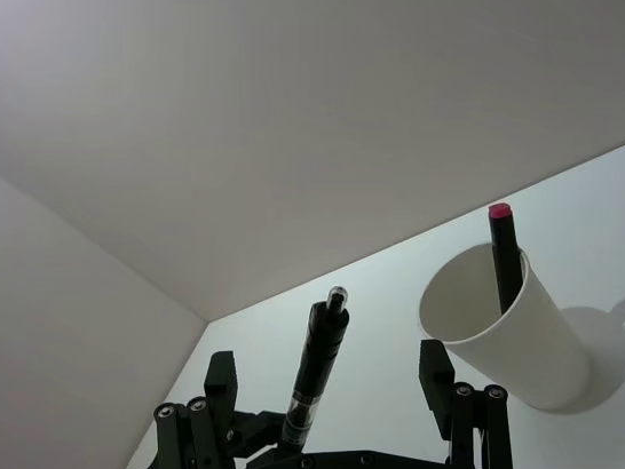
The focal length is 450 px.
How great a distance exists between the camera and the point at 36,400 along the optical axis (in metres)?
0.774

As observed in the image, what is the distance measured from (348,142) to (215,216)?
29.4cm

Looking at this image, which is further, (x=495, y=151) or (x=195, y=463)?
(x=495, y=151)

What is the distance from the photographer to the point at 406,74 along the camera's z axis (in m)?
0.473

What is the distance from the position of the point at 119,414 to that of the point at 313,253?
0.500 meters

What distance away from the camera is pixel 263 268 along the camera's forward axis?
0.817 metres

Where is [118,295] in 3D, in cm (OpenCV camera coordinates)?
(-39.4, 12.4, 91.8)

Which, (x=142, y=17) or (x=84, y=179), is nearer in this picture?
(x=142, y=17)

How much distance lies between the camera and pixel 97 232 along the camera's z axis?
0.903 metres

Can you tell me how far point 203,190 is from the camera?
713 millimetres

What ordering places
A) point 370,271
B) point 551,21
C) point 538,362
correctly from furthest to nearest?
point 370,271, point 551,21, point 538,362

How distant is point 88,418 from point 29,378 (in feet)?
0.420

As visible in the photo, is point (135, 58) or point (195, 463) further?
point (135, 58)

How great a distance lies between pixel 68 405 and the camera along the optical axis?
0.810m

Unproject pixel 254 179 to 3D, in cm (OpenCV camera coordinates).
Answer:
(-8.4, -8.1, 65.9)

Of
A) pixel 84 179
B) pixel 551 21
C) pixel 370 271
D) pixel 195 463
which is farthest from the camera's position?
pixel 84 179

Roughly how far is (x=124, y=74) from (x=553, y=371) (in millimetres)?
589

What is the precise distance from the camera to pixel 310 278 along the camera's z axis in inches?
31.17

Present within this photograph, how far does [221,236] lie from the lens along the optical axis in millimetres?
785

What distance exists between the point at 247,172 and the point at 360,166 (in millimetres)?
170

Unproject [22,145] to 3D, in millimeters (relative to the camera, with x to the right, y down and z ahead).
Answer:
(-506, -155, 781)

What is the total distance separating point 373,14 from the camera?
437 millimetres

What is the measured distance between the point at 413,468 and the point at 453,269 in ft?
0.826
